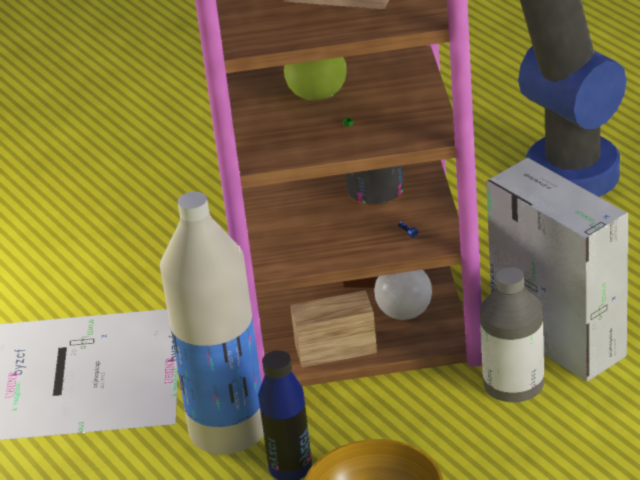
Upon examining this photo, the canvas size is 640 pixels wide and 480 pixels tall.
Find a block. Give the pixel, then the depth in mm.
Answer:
(334, 328), 2134 mm

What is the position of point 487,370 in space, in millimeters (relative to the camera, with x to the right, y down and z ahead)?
(186, 145, 2094)

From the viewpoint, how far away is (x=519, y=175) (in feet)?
6.896

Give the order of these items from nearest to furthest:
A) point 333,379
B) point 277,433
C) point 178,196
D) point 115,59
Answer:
1. point 277,433
2. point 333,379
3. point 178,196
4. point 115,59

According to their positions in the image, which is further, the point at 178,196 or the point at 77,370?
the point at 178,196

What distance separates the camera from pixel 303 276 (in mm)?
2063

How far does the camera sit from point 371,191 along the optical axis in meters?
2.141

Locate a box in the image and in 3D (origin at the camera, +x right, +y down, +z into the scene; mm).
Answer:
(564, 262), at (265, 24, 2049)

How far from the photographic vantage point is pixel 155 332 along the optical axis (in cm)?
225.6

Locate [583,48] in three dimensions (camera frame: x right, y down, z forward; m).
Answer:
(0.318, -0.231, 2.283)

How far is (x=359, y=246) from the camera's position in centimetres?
209.7

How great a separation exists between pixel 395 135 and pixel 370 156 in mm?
46

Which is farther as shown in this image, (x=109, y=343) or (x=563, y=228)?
(x=109, y=343)

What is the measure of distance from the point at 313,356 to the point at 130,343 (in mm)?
236

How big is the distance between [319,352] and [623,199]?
487 millimetres

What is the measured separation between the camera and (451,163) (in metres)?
2.489

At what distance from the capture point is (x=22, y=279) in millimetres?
2365

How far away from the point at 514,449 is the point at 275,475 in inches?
10.21

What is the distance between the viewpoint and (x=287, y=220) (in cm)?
214.8
